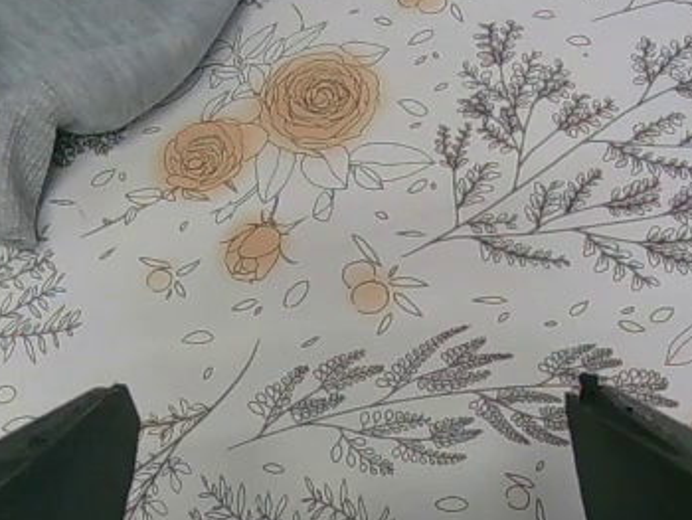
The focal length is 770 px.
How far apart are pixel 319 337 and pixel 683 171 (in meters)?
0.113

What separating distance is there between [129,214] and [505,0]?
0.454ft

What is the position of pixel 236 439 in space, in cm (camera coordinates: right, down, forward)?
(-2.9, 4.8, 20.4)

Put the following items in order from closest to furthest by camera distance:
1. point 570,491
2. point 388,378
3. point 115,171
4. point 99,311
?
point 570,491 < point 388,378 < point 99,311 < point 115,171

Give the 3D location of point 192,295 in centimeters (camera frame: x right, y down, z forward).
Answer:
(-4.4, 1.1, 22.6)

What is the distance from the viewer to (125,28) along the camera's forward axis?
0.248m

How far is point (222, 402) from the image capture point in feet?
0.686

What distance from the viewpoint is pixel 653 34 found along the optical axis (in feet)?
0.787

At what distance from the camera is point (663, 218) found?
21.2cm

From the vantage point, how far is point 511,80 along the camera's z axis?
0.790 ft

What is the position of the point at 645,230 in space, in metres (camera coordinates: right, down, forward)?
(0.083, -0.008, 0.212)

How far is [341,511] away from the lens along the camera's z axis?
0.191 meters

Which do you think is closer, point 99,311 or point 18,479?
point 18,479

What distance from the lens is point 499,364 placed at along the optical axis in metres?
0.201

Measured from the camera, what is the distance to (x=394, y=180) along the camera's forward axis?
232 mm

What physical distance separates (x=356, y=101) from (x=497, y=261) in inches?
2.80

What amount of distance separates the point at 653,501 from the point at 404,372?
0.331 feet

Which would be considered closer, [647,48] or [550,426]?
[550,426]

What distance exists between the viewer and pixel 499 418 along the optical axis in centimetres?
19.5

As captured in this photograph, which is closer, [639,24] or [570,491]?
[570,491]

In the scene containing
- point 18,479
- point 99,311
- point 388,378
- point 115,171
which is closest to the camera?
point 18,479

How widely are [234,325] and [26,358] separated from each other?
6.3 cm

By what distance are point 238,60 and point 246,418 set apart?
123 mm
